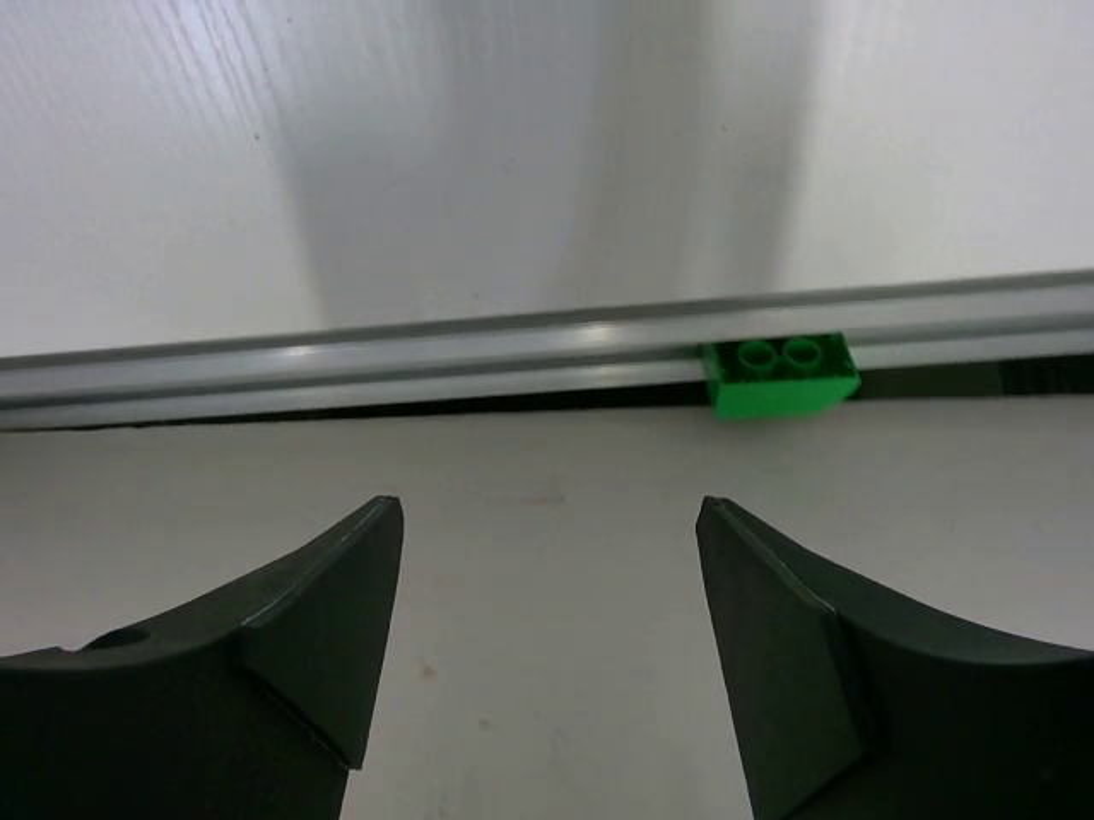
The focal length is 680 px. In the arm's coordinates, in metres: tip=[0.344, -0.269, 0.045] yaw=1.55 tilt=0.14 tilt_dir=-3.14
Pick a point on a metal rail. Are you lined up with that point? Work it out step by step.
Metal rail: at (342, 368)
Spot straight below the gripper: (548, 340)
Offset right in the image ≈ -0.064 m
Offset up in the image ≈ -0.010 m
Image right, in the arm's axes = (cos(yaw), sin(yaw)) = (cos(1.55), sin(1.55)) = (0.021, 1.000)
Image up, in the arm's axes = (-sin(yaw), cos(yaw)) = (-1.000, 0.021)
Move = offset right * image right + offset up * image up = -0.064 * (0.021, 1.000) + (-0.010) * (-1.000, 0.021) = (0.009, -0.064) m
Goal = tip + move = (0.344, -0.269) + (0.009, -0.064) = (0.353, -0.333) m
Length of the move = sqrt(0.009^2 + (-0.064)^2) = 0.065 m
Lined up (within 0.02 m)? 0.065 >= 0.02, so no
